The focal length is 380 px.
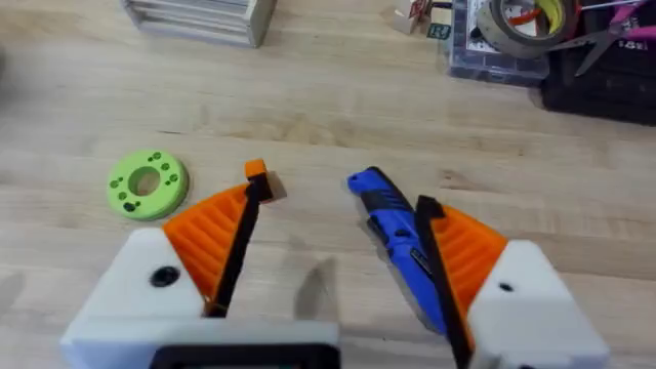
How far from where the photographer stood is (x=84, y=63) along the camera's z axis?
1.733ft

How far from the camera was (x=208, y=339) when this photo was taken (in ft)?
0.403

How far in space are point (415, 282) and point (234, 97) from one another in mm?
332

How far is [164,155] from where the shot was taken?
455mm

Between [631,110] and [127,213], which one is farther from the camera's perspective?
[631,110]

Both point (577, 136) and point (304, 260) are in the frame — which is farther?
point (577, 136)

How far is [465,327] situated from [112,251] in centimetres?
42.3

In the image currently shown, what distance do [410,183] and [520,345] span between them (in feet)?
1.167

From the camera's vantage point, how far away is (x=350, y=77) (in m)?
0.526

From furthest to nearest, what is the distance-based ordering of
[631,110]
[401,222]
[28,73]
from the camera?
[28,73] > [631,110] > [401,222]

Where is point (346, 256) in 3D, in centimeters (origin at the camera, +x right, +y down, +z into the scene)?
(1.7, 9.0, 43.3)

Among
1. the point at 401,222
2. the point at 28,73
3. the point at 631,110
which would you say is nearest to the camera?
the point at 401,222

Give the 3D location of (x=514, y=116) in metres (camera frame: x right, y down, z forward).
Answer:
(0.245, -0.085, 0.506)

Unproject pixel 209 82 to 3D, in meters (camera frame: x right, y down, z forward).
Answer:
(-0.170, -0.134, 0.519)

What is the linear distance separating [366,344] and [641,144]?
44.3cm

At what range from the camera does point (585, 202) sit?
1.518 ft

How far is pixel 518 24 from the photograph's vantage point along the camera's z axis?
519 mm

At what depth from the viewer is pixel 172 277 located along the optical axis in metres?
0.149

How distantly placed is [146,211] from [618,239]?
55.5 centimetres

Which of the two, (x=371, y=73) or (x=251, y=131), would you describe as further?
(x=371, y=73)

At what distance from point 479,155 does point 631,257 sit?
20.8 centimetres

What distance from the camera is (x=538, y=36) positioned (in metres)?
0.514

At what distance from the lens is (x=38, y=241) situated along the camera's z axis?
17.04 inches
